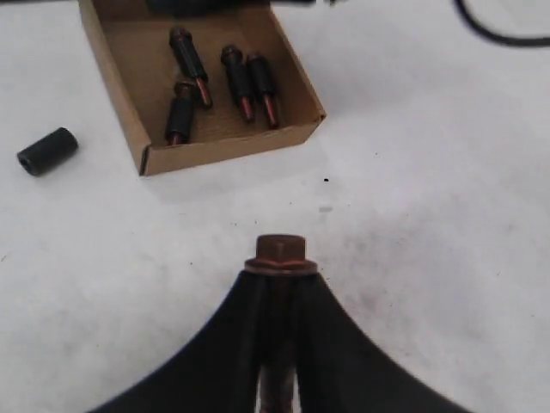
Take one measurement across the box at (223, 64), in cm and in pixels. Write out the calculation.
Real size ≈ 16.9 cm
Edges: (106, 90), (293, 49)
Size in pixels = √((293 − 106)² + (90 − 49)²) = 191 px
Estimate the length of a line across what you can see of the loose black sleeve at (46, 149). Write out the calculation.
Real size ≈ 2.1 cm
Edges: (41, 139), (56, 165)
Size in pixels = √((56 − 41)² + (165 − 139)²) = 30 px
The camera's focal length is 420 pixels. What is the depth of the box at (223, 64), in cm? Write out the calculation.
Distance = focal length × real size / size in pixels = 420 × 16.9 / 191 = 37.2 cm
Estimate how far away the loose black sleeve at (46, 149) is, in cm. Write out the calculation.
Distance = focal length × real size / size in pixels = 420 × 2.1 / 30 = 29.4 cm
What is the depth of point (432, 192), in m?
0.452
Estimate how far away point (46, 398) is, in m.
0.245
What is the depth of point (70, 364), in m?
0.258
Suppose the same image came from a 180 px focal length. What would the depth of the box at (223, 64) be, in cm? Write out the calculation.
Distance = focal length × real size / size in pixels = 180 × 16.9 / 191 = 15.9 cm
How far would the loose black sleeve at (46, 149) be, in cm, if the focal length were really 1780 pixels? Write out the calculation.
Distance = focal length × real size / size in pixels = 1780 × 2.1 / 30 = 124.6 cm
